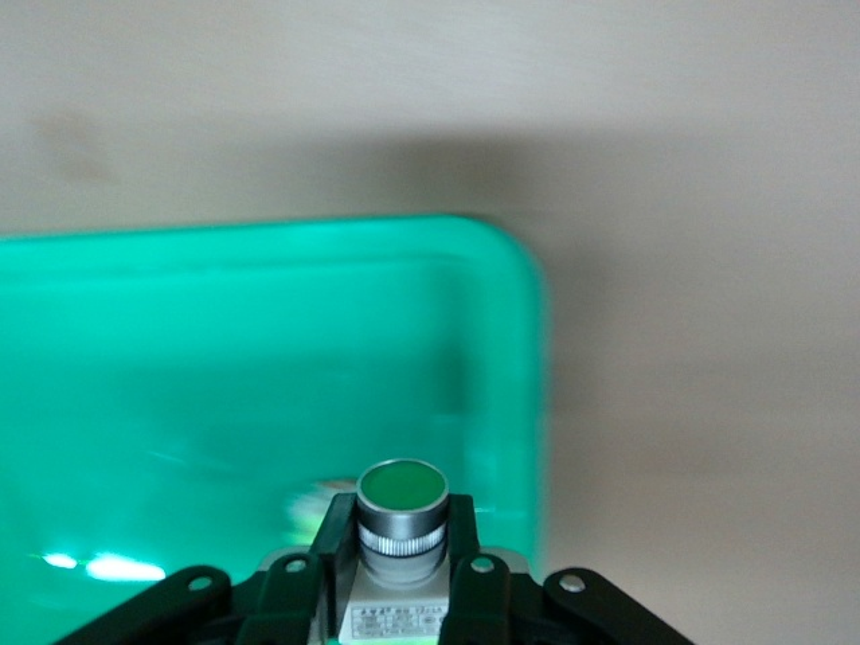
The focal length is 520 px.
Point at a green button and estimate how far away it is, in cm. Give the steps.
Pixel: (405, 484)
Opposite edges: (359, 485), (445, 485)
Span in pixels = 445 - 359 = 86 px
True span: about 2.4 cm
Distance from the camera = focal length * true span / span in pixels = 520 * 2.4 / 86 = 14.5 cm
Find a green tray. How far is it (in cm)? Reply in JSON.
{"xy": [195, 375], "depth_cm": 26.2}
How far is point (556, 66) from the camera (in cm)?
20.2
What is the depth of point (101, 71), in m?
0.209
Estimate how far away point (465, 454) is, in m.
0.275
